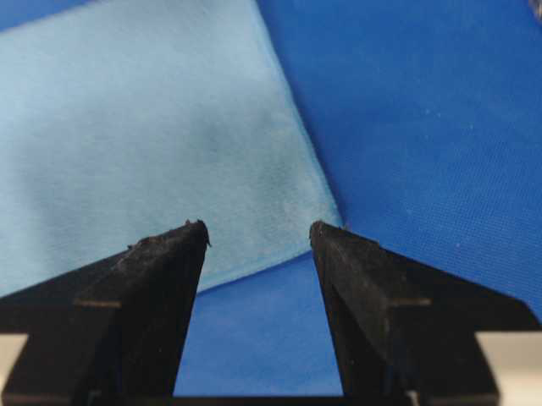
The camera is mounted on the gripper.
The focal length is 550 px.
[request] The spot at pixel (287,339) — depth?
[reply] 23.6 centimeters.
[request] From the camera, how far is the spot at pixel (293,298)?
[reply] 24.1 centimeters.
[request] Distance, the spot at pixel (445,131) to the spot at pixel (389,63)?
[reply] 4.3 centimeters.
